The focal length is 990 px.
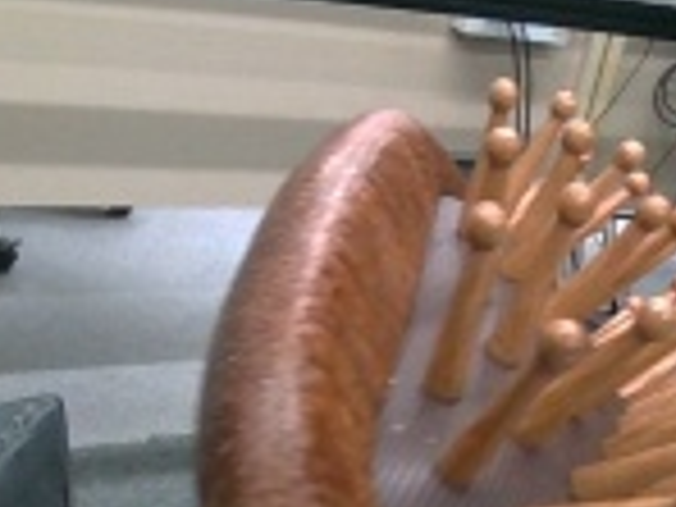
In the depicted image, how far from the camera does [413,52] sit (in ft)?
4.464

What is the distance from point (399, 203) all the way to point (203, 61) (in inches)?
48.35

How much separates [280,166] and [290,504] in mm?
1335

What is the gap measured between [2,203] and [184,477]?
419 mm

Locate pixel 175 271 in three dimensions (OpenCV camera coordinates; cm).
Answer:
(-29.4, 3.8, 187.7)

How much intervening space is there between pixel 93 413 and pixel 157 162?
0.380 meters

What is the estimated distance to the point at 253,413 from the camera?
0.061m

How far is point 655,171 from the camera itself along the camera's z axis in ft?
5.254

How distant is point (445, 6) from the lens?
1.010 metres

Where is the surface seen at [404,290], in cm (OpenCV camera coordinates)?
(0.5, 0.3, 7.1)

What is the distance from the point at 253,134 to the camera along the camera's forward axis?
134.8 centimetres

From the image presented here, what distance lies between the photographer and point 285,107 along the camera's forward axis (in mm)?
1345

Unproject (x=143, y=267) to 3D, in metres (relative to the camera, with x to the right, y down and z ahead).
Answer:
(-0.350, 0.030, 1.871)

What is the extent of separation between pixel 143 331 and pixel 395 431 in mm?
1643

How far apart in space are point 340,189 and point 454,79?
1353 millimetres

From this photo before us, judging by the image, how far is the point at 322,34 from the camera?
130.9 cm

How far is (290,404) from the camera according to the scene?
2.43 inches

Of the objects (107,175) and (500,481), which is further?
(107,175)

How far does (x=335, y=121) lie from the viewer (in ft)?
4.522

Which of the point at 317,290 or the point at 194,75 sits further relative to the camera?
the point at 194,75

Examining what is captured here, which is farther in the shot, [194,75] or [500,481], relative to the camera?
[194,75]
